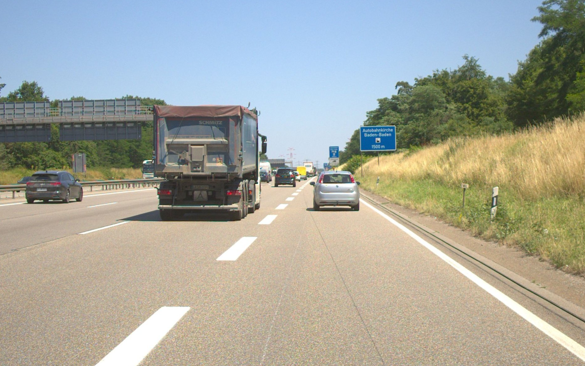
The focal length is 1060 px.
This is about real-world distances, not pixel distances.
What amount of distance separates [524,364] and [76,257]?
11.0 meters

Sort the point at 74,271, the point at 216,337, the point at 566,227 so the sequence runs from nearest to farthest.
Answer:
1. the point at 216,337
2. the point at 74,271
3. the point at 566,227

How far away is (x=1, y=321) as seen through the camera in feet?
34.7

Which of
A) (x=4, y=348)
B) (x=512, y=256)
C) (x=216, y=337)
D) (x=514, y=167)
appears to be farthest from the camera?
(x=514, y=167)

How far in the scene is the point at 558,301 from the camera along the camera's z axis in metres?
12.4

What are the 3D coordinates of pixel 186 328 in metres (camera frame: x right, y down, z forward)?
(-1.01, 1.39, 10.21)

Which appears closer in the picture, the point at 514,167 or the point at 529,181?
the point at 529,181

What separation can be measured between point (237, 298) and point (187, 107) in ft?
56.4

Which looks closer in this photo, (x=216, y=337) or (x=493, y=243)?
(x=216, y=337)

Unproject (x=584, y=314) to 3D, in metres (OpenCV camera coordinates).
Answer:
(3.11, 1.40, 11.36)

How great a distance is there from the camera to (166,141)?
95.7ft

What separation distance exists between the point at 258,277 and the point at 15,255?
5.58 meters

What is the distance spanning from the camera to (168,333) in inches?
387

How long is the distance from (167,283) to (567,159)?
16.1 meters

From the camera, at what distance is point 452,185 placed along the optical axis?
4469 centimetres

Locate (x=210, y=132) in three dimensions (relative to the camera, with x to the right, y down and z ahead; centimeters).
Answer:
(-226, -138, 2931)

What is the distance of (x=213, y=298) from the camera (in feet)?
41.2

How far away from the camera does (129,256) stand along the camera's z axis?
18.2 m

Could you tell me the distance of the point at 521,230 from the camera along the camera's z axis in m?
21.1

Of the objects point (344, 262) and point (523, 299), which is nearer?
point (523, 299)

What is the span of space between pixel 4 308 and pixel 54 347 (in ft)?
8.90

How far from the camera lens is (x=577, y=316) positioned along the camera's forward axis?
11221 mm

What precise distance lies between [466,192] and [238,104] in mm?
11251
